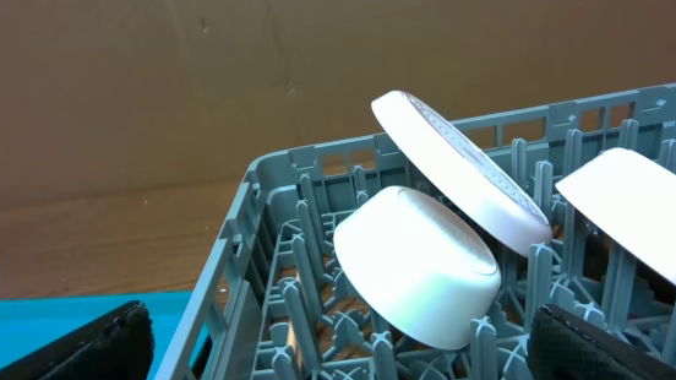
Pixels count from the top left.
Q1. Distance of the plate seen at (459, 172) from the lens? Roughly is fine.
A1. 25 cm from the camera.

Q2. Which way should the end effector shift to line up with the plate seen at (459, 172), left or right?
A2. Confirmed: right.

